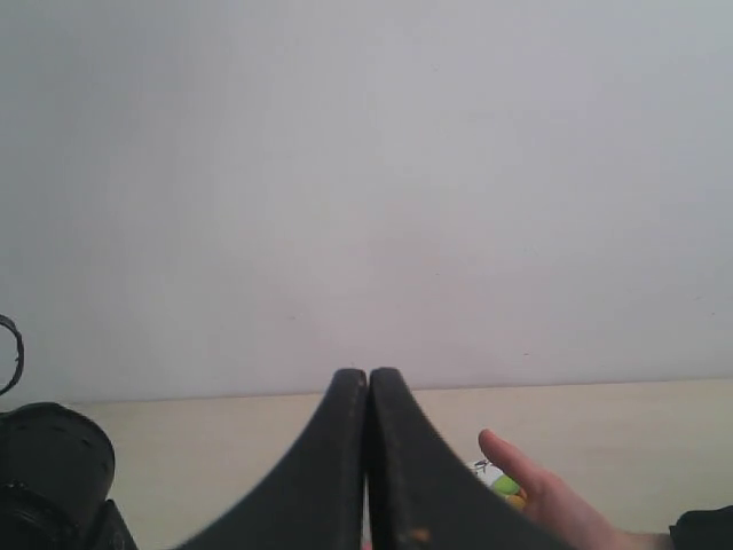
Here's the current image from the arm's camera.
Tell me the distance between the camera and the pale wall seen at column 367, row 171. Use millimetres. Roughly 699 mm
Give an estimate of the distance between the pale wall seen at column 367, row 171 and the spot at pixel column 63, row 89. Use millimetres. Roughly 407 mm
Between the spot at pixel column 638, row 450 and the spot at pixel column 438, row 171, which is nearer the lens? The spot at pixel column 638, row 450
